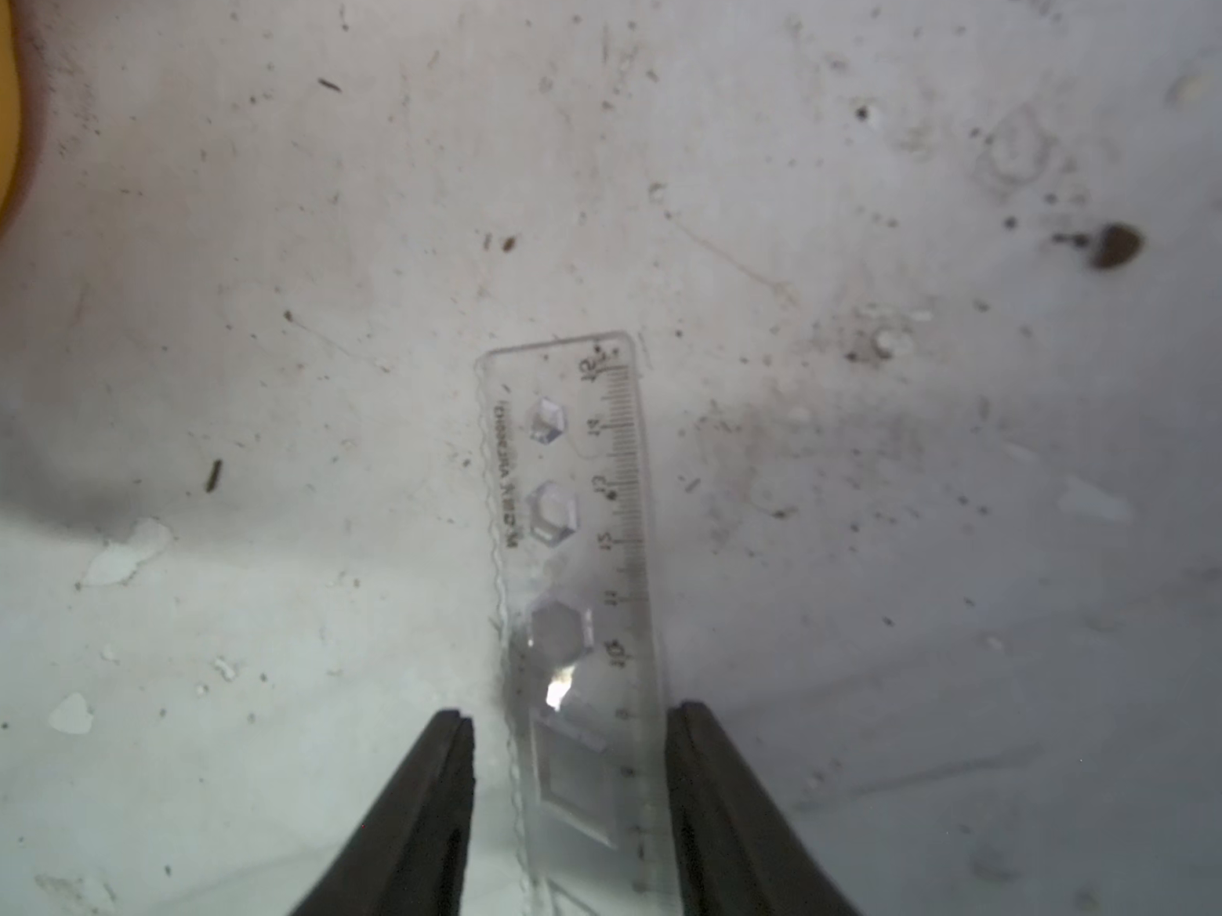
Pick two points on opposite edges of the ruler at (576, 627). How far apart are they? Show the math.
Real span ≈ 3.1 cm
Edge pixels: (502, 633), (653, 622)
Span in pixels = √((653 - 502)² + (633 - 622)²) = 151 px
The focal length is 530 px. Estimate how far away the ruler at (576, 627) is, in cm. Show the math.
Depth = focal length × real span / span in pixels = 530 × 3.1 / 151 = 10.9 cm
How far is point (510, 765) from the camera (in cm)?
10.8
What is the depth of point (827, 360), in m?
0.09
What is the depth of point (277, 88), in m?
0.12
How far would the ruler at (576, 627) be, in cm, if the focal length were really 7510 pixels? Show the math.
Depth = focal length × real span / span in pixels = 7510 × 3.1 / 151 = 154.2 cm
